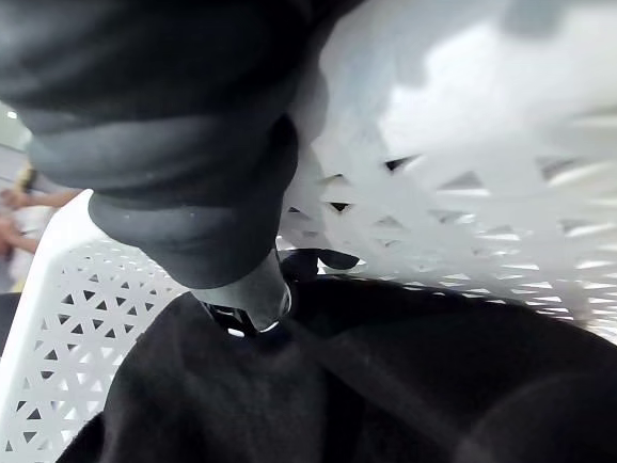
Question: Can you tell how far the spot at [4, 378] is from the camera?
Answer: 0.148 m

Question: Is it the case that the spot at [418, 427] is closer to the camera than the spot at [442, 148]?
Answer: no

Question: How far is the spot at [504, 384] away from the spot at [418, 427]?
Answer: 0.036 m

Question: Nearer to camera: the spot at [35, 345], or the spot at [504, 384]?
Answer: the spot at [504, 384]

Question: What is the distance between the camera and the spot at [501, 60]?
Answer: 0.045 m

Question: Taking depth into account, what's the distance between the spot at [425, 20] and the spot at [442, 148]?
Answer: 0.024 m

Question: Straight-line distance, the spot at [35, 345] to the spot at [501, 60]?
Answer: 0.214 m

